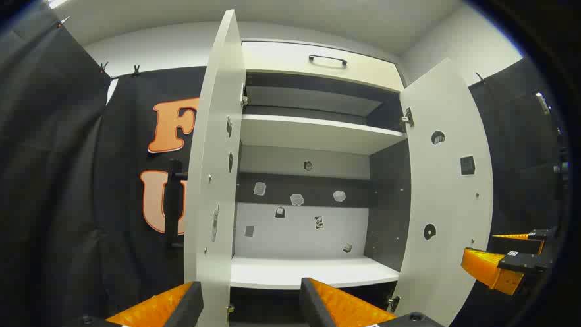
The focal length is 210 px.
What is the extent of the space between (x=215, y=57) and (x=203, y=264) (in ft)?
1.093

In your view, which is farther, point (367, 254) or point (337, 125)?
point (367, 254)

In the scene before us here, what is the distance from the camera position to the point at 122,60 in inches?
39.22

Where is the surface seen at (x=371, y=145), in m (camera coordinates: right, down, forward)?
(0.296, -0.080, 0.730)

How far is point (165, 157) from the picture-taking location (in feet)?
2.932

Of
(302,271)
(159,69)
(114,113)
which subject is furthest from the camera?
(159,69)

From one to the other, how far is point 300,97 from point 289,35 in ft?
3.122

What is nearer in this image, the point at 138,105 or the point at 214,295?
the point at 214,295

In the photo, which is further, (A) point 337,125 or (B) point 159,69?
(B) point 159,69

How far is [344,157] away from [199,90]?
2.747 feet

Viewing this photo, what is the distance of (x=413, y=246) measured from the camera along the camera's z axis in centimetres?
47.0

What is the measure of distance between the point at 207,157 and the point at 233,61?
26.9 cm

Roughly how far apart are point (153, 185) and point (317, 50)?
0.975 metres

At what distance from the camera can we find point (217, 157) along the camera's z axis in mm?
299

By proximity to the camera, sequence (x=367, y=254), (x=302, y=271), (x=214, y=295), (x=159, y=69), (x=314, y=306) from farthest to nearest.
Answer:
(x=159, y=69)
(x=367, y=254)
(x=302, y=271)
(x=214, y=295)
(x=314, y=306)

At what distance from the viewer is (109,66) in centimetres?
94.5

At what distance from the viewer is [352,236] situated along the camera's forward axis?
787 mm

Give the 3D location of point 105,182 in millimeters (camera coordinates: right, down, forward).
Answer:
(-914, 82, 752)

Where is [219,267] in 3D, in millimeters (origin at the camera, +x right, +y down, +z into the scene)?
(-120, 210, 314)

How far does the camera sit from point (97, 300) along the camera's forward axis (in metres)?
0.464

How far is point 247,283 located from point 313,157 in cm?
56.8

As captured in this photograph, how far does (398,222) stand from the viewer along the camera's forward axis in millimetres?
587

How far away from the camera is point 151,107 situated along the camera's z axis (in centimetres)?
94.9
